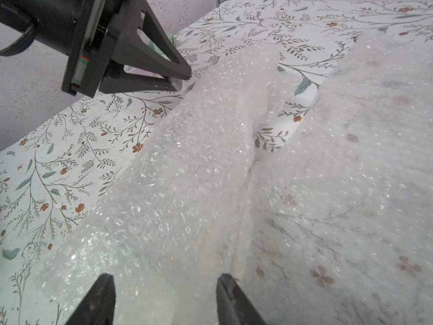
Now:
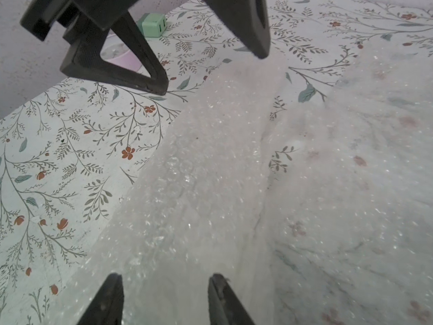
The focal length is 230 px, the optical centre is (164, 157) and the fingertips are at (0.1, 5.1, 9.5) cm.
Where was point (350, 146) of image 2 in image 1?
[343, 125]
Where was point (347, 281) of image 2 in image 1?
[335, 241]
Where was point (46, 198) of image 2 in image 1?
[67, 188]
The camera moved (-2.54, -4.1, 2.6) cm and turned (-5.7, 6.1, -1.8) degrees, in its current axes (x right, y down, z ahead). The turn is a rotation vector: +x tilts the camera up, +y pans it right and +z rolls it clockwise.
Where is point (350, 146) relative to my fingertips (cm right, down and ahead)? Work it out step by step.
Match in image 1: (343, 125)
Lens distortion: small
With the camera's turn undone = (343, 125) rotated by (5.7, -6.1, 1.8) degrees = (310, 109)
Parallax in x = 310 - 350 = -40 px
Pixels from centre = 310 - 164 = 146 px
Depth = (focal length * move right - pixels from centre * move ahead) / parallax = (230 * (-2.54) - 146 * 2.6) / (-40) = (-584.2 - 379.6) / (-40) = -963.8 / (-40) = 24.1 cm
Right of the camera = (x - centre x) * depth / focal length = (350 - 164) * 24.1 / 230 = 19.5 cm
Down from the camera = (y - centre y) * depth / focal length = (146 - 157) * 24.1 / 230 = -1.2 cm
From the fingertips = (right, down, depth) - fingertips = (19.5, -1.2, 24.1) - (0.1, 5.1, 9.5) = (19.4, -6.3, 14.6) cm
Would closing now pinch that exact spot? no
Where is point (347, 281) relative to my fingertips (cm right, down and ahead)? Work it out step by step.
Match in image 1: (335, 241)
Lens distortion: small
With the camera's turn undone = (335, 241) rotated by (5.7, -6.1, 1.8) degrees = (293, 216)
Parallax in y = 216 - 281 = -65 px
Pixels from centre = 216 - 157 = 59 px
Depth = (focal length * move down - pixels from centre * move ahead) / parallax = (230 * (-4.1) - 59 * 2.6) / (-65) = (-943 - 153.4) / (-65) = -1096.4 / (-65) = 16.9 cm
Right of the camera ≈ 13.4 cm
Down from the camera ≈ 8.5 cm
From the fingertips = (right, down, depth) - fingertips = (13.4, 8.5, 16.9) - (0.1, 5.1, 9.5) = (13.3, 3.4, 7.4) cm
Would closing now pinch that exact spot? no
